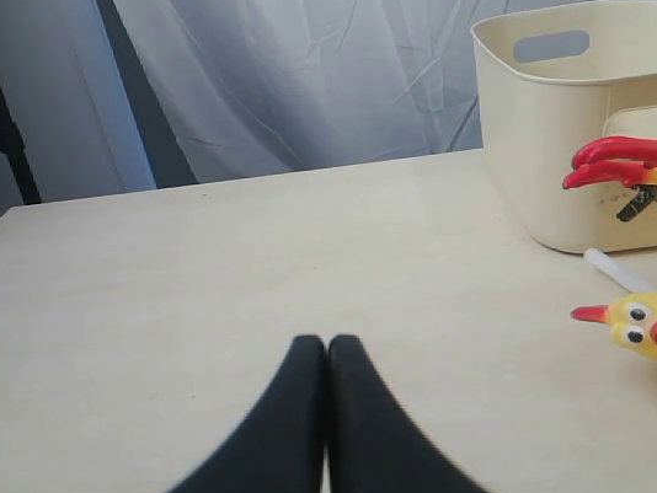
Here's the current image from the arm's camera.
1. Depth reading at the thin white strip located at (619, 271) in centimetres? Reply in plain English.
45 cm from the camera.
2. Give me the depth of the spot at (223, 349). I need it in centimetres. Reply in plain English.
Its depth is about 44 cm.
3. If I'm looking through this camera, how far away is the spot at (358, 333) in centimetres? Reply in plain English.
43 cm from the camera.
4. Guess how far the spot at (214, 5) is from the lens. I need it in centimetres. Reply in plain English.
Close to 80 cm.
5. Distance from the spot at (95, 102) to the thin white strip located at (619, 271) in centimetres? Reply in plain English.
That's roughly 81 cm.
